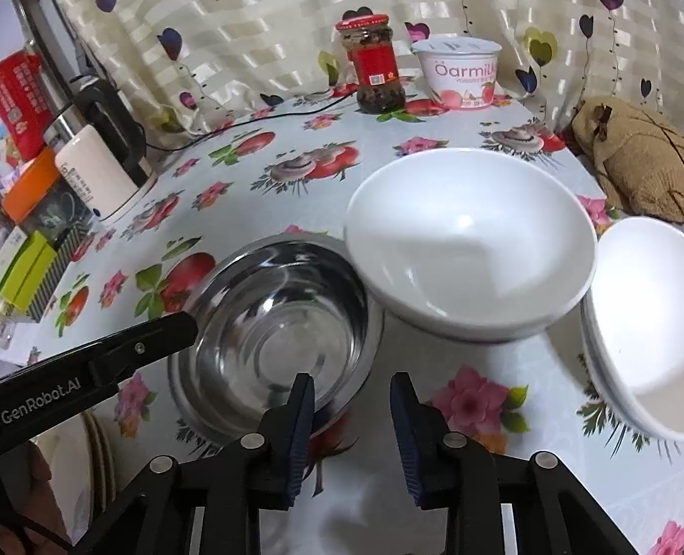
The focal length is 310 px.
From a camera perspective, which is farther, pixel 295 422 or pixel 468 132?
pixel 468 132

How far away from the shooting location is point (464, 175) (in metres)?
0.148

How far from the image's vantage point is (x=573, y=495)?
0.044 metres

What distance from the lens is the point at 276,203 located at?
0.286 m

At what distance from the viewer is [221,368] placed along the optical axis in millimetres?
169

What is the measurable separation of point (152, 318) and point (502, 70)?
56.0 centimetres

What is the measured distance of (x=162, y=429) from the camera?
0.172 m

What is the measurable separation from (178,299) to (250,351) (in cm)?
11.4

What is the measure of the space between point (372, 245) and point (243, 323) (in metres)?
0.099

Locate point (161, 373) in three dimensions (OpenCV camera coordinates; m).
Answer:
(-0.141, 0.071, 0.202)

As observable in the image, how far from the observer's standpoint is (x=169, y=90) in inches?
17.81

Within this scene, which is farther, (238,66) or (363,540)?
(238,66)

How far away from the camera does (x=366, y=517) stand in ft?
0.377

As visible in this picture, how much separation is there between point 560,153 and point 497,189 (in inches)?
6.92

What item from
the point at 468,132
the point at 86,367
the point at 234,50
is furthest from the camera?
the point at 234,50

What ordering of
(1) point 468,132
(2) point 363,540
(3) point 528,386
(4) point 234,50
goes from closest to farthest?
1. (2) point 363,540
2. (3) point 528,386
3. (1) point 468,132
4. (4) point 234,50

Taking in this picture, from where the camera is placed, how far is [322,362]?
0.543 feet

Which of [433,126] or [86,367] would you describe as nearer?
[86,367]

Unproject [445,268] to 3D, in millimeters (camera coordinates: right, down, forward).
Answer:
(53, -5, 151)

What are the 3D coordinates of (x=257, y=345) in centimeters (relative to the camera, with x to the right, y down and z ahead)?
(-5.2, 4.1, 18.0)

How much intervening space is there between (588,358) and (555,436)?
0.050 m

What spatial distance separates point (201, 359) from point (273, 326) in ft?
0.162

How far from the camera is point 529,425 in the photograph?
0.120 meters
